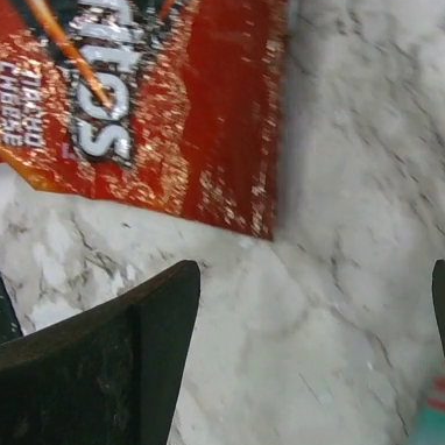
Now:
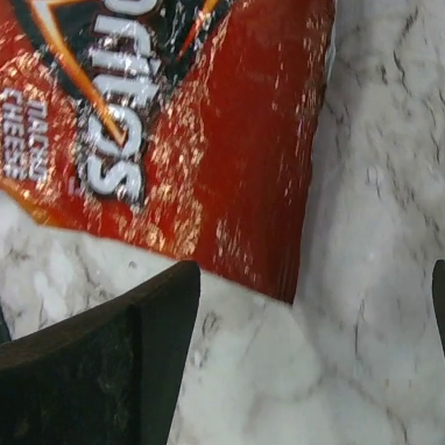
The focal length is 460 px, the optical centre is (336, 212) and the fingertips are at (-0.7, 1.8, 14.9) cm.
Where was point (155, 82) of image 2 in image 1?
[137, 49]
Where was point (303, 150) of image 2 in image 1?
[274, 101]
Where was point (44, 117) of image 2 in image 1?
[38, 86]
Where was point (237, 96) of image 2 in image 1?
[212, 57]
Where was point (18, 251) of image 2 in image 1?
[16, 224]
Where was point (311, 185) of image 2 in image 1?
[283, 132]
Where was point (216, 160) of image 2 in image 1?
[197, 117]
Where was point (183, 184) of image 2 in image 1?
[168, 142]
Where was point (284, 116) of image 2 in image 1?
[255, 71]
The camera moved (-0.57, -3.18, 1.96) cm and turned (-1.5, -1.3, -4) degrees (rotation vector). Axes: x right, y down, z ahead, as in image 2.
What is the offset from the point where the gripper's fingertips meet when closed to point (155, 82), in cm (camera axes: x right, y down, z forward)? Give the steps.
Match in image 1: (137, 49)
Lens distortion: small
With the camera's turn undone = (137, 49) rotated by (1.5, 1.3, 4) degrees = (160, 24)
Disparity in y = 24 - 82 = -58 px
Pixels from centre = 24 - 212 = -188 px
Depth = (focal length * move down - pixels from centre * move ahead) / disparity = (460 * (-3.18) - (-188) * 1.96) / (-58) = (-1462.8 - (-368.48)) / (-58) = -1094.32 / (-58) = 18.9 cm
Right of the camera = (x - centre x) * depth / focal length = (155 - 336) * 18.9 / 460 = -7.4 cm
Down from the camera = (y - centre y) * depth / focal length = (82 - 212) * 18.9 / 460 = -5.3 cm
Offset = (right, down, depth) - fingertips = (-7.4, -5.3, 18.9) - (-0.7, 1.8, 14.9) = (-6.7, -7.1, 4.0) cm
Is that point where the fingertips would close? no
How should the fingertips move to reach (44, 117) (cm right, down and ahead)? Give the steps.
Match in image 1: (38, 86)
Lens distortion: small
With the camera's turn undone = (38, 86) rotated by (1.5, 1.3, 4) degrees = (60, 55)
Disparity in y = 55 - 117 = -62 px
Pixels from centre = 55 - 212 = -157 px
Depth = (focal length * move down - pixels from centre * move ahead) / disparity = (460 * (-3.18) - (-157) * 1.96) / (-62) = (-1462.8 - (-307.72)) / (-62) = -1155.08 / (-62) = 18.6 cm
Right of the camera: about -12.0 cm
Down from the camera: about -3.9 cm
Offset = (right, down, depth) - fingertips = (-12.0, -3.9, 18.6) - (-0.7, 1.8, 14.9) = (-11.3, -5.7, 3.7) cm
Is that point where the fingertips would close? no
